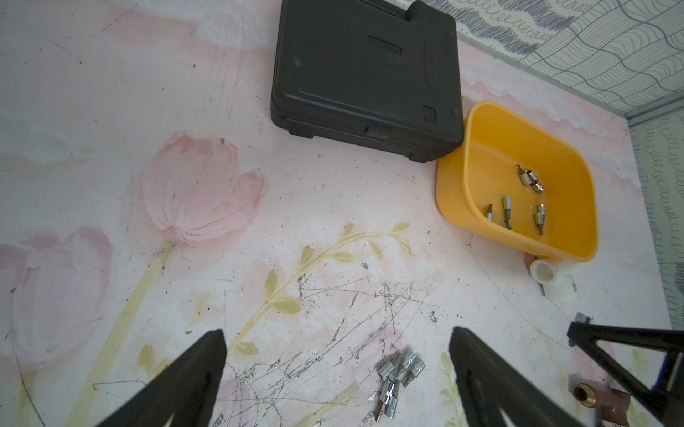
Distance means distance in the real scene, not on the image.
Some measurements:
The Euclidean distance from point (239, 284) to point (235, 402) measures 9.7 cm.
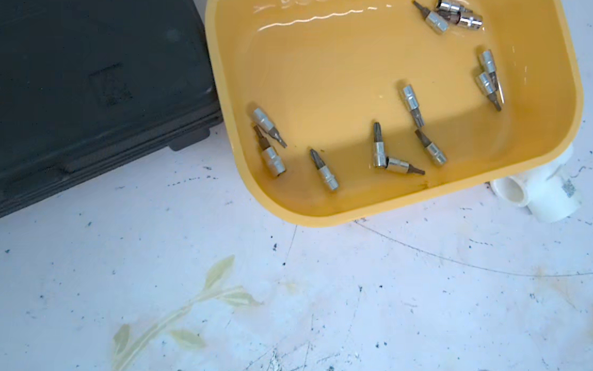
The Euclidean distance from point (548, 212) to point (271, 273) measures 22.1 cm.
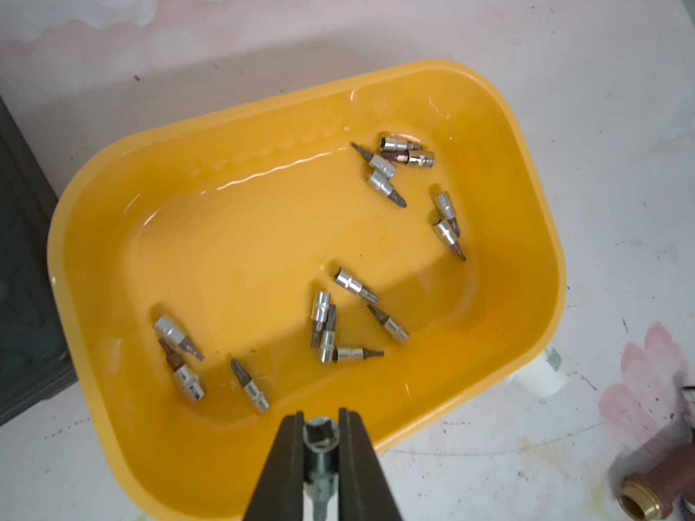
The Euclidean distance from point (207, 301) to point (567, 173) measures 29.9 cm.
